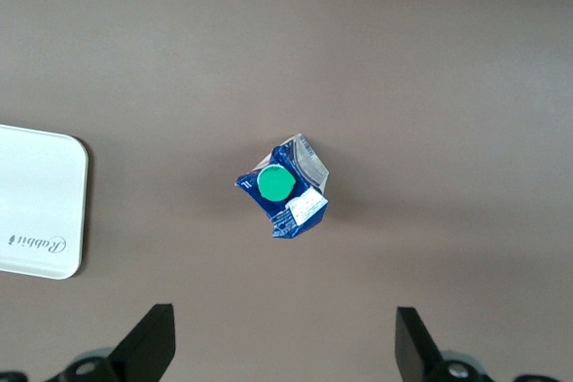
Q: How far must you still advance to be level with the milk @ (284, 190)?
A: 19.4 centimetres
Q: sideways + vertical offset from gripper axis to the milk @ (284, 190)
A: left: 1.5 centimetres, up: 2.7 centimetres
